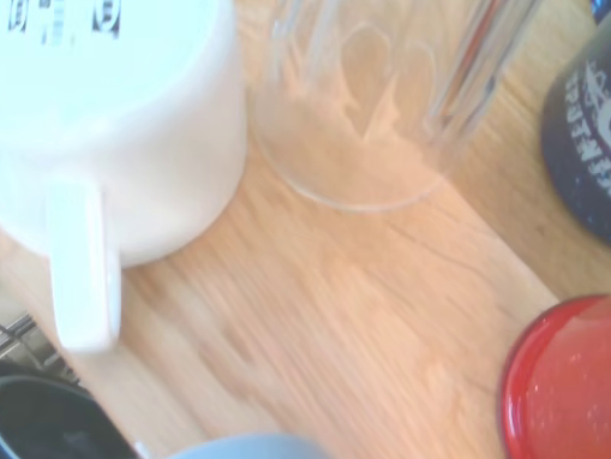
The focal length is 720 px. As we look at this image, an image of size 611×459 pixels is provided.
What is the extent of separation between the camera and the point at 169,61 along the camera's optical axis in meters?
0.192

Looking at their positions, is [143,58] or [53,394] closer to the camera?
[143,58]

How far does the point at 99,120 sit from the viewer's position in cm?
18.7

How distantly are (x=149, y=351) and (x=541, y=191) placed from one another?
0.162 meters

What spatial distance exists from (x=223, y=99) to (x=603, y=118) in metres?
0.126

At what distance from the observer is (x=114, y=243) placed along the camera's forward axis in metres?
0.229

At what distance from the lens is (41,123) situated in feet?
0.609

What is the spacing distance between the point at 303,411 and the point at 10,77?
0.462 ft

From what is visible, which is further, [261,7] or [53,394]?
[53,394]

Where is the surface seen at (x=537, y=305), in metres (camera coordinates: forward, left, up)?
(0.272, -0.086, -0.029)

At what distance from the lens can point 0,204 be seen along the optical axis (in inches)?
9.16

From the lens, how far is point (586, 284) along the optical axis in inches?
10.89

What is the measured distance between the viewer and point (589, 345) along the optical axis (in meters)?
0.213

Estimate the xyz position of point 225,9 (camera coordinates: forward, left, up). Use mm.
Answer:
(199, 22, 60)

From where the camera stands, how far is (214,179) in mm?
243

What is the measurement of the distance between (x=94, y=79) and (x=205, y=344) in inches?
4.00

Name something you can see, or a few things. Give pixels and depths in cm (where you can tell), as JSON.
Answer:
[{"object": "clear glass", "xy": [394, 82]}, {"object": "red mug", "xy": [593, 407], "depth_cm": 20.1}]

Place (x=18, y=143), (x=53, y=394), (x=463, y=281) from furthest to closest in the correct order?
1. (x=53, y=394)
2. (x=463, y=281)
3. (x=18, y=143)
